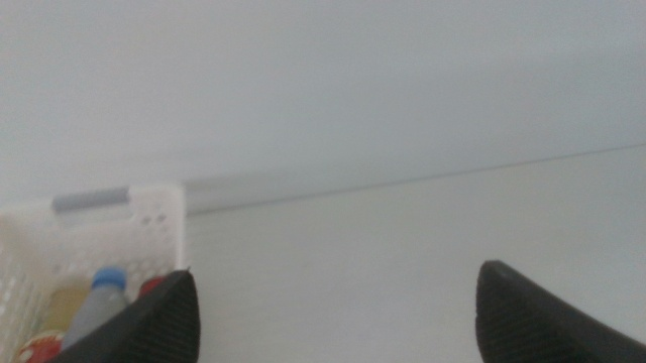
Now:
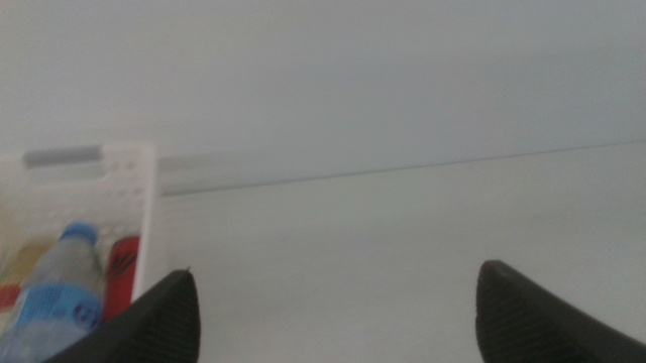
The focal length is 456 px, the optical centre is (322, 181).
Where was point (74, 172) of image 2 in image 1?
[101, 216]
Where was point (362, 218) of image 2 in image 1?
[387, 238]
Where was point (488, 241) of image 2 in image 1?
[515, 263]
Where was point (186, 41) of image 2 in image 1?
[206, 71]
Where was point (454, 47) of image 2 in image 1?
[483, 63]
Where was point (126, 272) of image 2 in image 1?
hidden
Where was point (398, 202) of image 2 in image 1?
[422, 219]
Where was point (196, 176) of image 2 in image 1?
[218, 196]
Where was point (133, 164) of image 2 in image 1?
[161, 208]
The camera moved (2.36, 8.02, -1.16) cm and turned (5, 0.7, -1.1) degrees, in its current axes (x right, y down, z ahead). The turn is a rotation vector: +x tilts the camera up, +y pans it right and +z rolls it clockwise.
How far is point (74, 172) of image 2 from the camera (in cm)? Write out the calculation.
Match in image 1: (101, 216)
Lens distortion: small
Without the rotation = (101, 216) rotated by (-5, -0.7, 1.1) degrees = (91, 252)
Disparity in y = 252 - 172 = 80 px
Pixels from centre = 252 - 181 = 71 px
Depth = (focal length × move down - pixels from centre × move ahead) / disparity = (456 × 8.02 - 71 × (-1.16)) / 80 = (3657.12 - (-82.36)) / 80 = 3739.48 / 80 = 46.7 cm
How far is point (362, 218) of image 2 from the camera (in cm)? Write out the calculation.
Match in image 1: (387, 238)
Lens distortion: small
Without the rotation = (387, 238) rotated by (-5, -0.7, 1.1) degrees = (381, 280)
Disparity in y = 280 - 218 = 62 px
Pixels from centre = 280 - 181 = 99 px
Depth = (focal length × move down - pixels from centre × move ahead) / disparity = (456 × 8.02 - 99 × (-1.16)) / 62 = (3657.12 - (-114.84)) / 62 = 3771.96 / 62 = 60.8 cm
